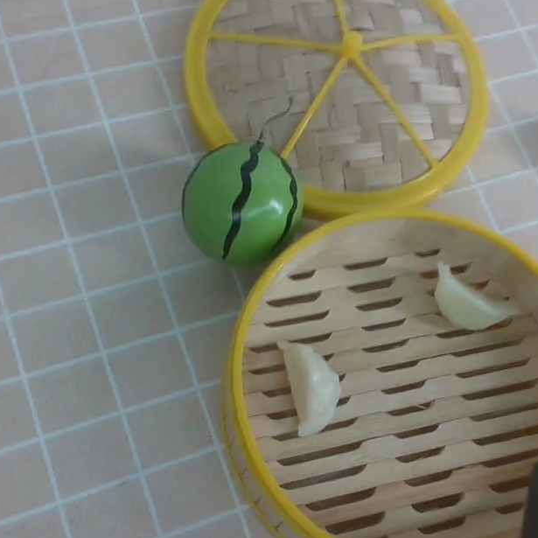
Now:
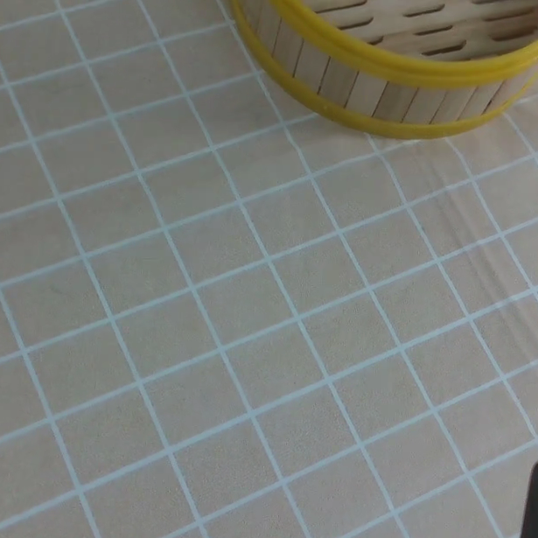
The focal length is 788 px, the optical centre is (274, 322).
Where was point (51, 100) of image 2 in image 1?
out of view
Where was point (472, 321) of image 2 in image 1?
out of view
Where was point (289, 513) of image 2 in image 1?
out of view
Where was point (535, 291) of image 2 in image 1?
out of view
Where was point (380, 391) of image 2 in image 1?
out of view
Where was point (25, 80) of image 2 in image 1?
out of view
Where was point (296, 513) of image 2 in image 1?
out of view
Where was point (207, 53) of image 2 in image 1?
[189, 486]
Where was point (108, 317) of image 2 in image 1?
out of view
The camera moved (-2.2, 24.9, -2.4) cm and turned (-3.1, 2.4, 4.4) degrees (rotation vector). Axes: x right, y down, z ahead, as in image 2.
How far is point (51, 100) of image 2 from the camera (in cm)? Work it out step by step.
Match in image 1: out of view, so can't triangulate
Estimated depth ≈ 47.2 cm
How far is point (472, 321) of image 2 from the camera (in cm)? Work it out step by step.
Match in image 1: out of view, so can't triangulate
Estimated depth ≈ 47.3 cm
